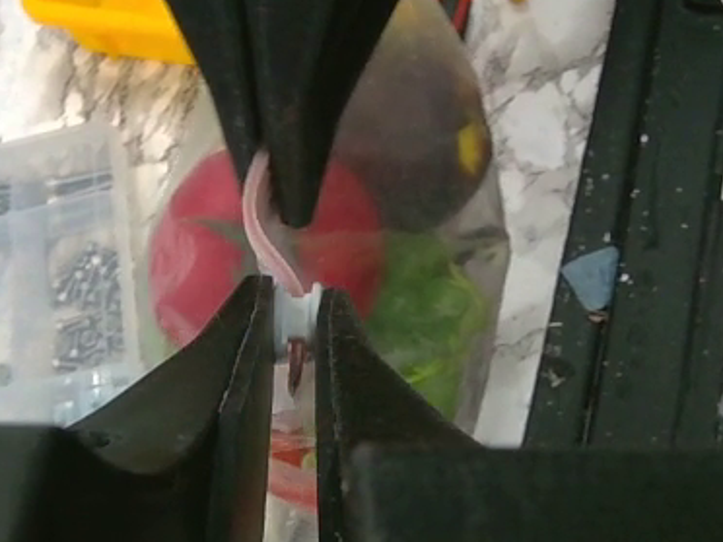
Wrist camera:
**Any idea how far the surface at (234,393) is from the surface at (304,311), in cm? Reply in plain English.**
The surface at (234,393) and the surface at (304,311) are 5.2 cm apart.

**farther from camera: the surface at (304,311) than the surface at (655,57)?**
no

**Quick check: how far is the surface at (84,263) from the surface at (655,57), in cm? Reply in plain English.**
A straight line from the surface at (84,263) to the surface at (655,57) would be 37.4 cm long.

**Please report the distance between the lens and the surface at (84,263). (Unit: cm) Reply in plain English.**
The surface at (84,263) is at a depth of 45.8 cm.

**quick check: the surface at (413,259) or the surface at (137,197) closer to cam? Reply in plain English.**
Of the surface at (137,197) and the surface at (413,259), the one nearer the lens is the surface at (413,259).

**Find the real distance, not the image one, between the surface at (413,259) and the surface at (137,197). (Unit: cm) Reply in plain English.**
From the surface at (413,259) to the surface at (137,197) it is 27.7 cm.

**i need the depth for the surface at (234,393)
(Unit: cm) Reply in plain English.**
The surface at (234,393) sits 9.2 cm from the camera.

